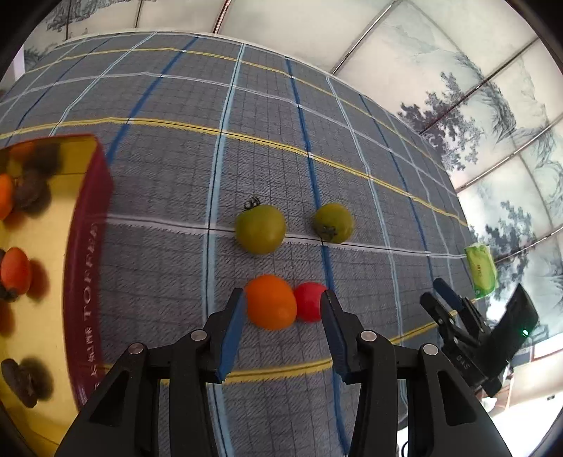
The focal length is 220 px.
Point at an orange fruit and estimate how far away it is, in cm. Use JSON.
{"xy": [270, 298], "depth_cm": 13.0}
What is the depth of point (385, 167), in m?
0.327
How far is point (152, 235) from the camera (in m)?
0.137
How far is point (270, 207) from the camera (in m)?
0.152
